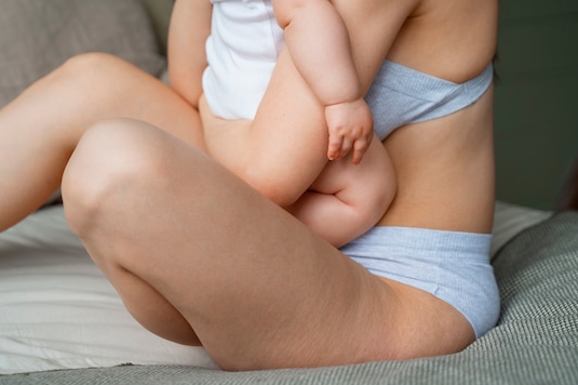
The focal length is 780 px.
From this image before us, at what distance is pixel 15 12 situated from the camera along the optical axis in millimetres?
1689

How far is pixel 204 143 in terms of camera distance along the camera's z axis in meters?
1.19

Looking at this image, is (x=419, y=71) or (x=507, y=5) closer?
(x=419, y=71)

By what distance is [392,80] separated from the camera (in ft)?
3.35

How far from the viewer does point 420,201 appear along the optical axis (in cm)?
109

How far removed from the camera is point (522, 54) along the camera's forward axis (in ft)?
10.3

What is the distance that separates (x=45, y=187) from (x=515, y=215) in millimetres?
972

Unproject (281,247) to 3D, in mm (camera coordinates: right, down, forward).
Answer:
(-8, 61, 872)

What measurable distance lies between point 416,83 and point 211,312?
41cm

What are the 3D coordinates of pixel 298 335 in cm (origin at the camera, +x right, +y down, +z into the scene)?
(1, 17, 92)

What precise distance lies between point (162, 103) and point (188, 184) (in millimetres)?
437

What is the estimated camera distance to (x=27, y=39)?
5.53 feet

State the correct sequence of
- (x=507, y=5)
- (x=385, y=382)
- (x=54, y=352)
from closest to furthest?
(x=385, y=382), (x=54, y=352), (x=507, y=5)

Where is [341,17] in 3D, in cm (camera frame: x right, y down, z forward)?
(6, -21, 92)

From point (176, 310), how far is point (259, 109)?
0.27 metres

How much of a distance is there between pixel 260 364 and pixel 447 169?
1.26 ft

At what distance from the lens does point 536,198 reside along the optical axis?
3.31m

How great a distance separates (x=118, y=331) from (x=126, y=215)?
0.33 metres

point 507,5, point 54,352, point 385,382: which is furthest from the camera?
point 507,5

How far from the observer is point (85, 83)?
1194 millimetres

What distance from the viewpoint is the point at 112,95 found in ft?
3.92

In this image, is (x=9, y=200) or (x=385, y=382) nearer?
(x=385, y=382)

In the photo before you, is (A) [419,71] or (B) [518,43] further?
(B) [518,43]
